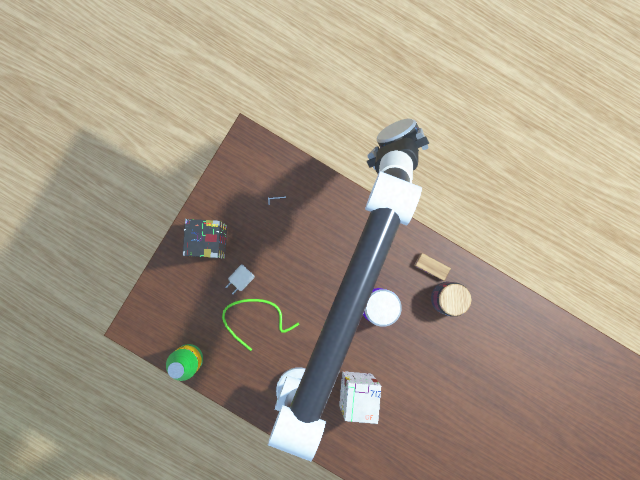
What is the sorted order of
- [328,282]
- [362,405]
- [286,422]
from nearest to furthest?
[286,422]
[362,405]
[328,282]

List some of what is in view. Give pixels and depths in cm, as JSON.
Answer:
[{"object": "bottle", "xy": [184, 362], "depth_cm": 184.5}, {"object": "can", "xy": [383, 307], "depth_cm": 193.9}]

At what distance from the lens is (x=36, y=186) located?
9.109 ft

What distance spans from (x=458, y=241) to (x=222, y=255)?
1043 mm

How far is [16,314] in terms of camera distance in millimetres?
2765

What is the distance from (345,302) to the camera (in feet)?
5.324

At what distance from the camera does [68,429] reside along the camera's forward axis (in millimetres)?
2762

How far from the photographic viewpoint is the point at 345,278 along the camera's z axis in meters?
1.639

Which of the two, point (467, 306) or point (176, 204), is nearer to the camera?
point (467, 306)

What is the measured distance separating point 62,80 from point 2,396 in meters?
0.911

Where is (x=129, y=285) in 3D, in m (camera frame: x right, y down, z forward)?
(-0.541, 0.129, 2.778)

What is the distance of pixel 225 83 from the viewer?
280.1 cm

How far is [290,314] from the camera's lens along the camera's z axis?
204.2 centimetres

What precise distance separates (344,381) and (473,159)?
1084 millimetres

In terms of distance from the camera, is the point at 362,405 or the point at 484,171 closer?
the point at 362,405

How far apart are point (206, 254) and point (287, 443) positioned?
0.416 metres

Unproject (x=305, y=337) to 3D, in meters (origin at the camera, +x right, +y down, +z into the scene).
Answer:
(-0.030, 0.204, 2.042)

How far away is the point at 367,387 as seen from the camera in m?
1.837
